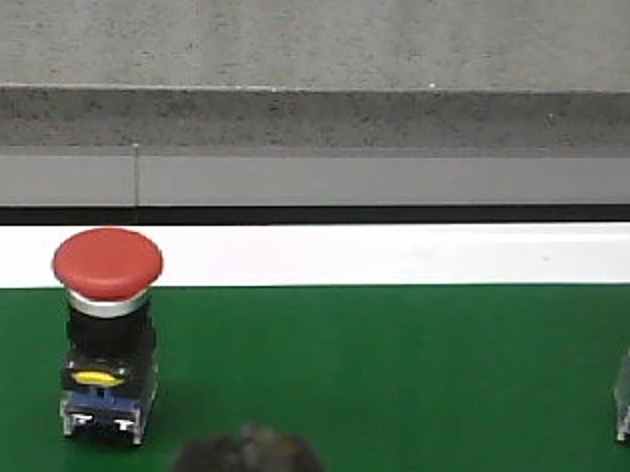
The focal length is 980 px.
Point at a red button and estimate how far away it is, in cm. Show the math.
Pixel: (103, 263)
Edge pixels: (53, 265), (163, 265)
Apparent span = 163 − 53 = 110 px
True span ≈ 3.7 cm
Distance = focal length × true span ÷ apparent span = 980 × 3.7 ÷ 110 = 33.0 cm
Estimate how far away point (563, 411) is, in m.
0.393
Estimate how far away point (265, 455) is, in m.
0.109
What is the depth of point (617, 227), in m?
0.635
